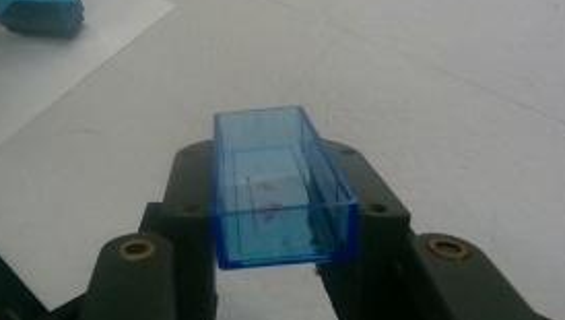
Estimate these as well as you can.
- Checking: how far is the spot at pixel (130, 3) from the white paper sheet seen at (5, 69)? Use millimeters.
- Estimated: 87 mm.
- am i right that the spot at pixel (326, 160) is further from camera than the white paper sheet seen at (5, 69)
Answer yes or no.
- no
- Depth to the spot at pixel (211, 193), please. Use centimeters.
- The camera is 8.4 cm from the spot at pixel (211, 193).
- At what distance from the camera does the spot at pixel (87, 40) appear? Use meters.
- About 0.258 m.
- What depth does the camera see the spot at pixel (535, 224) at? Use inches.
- I'd say 7.4 in.
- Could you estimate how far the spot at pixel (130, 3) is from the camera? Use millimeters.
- 273 mm.
